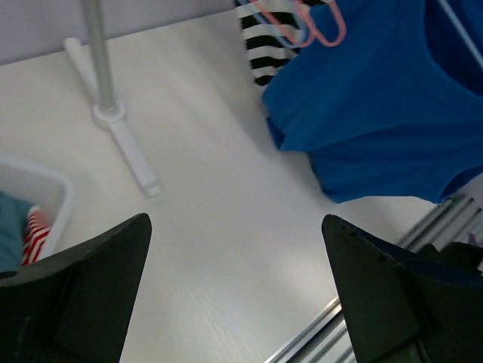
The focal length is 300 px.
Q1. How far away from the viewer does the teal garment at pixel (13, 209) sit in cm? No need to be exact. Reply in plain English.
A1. It's 40 cm away.

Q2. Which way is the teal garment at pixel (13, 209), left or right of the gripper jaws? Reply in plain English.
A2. Hmm, left.

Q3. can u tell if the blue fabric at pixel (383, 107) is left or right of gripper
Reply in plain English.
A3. The blue fabric at pixel (383, 107)? right.

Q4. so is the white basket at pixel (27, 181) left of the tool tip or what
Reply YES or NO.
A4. YES

